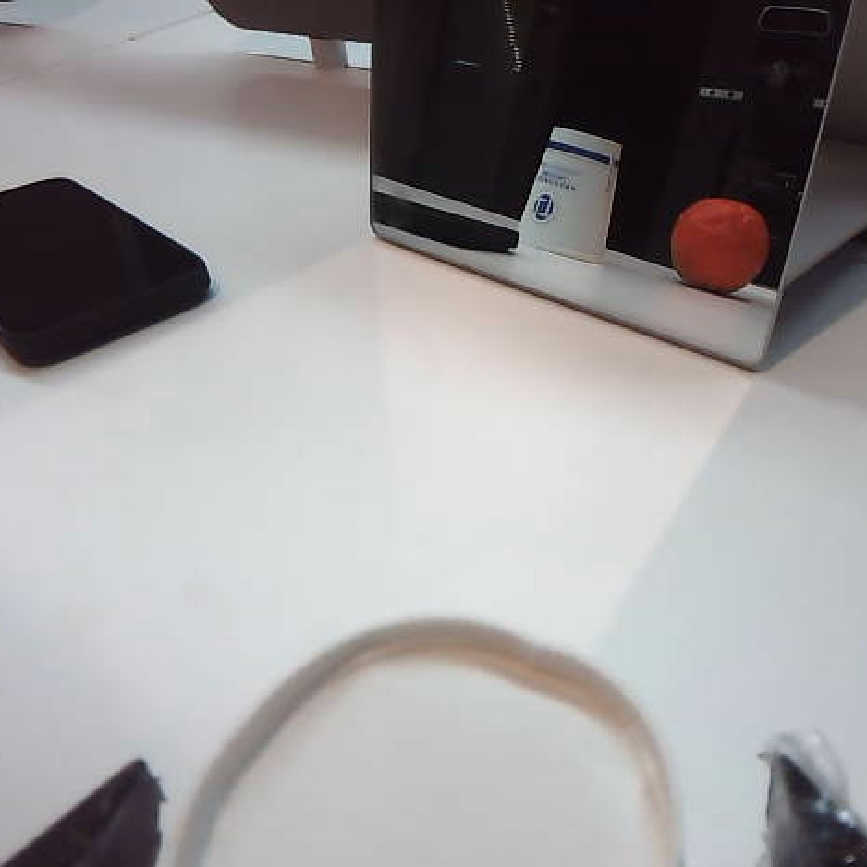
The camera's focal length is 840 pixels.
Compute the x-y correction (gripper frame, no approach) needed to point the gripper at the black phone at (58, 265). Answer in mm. left by 199 millimeters and down by 39 millimeters
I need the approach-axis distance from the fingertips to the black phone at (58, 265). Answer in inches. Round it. 11 inches
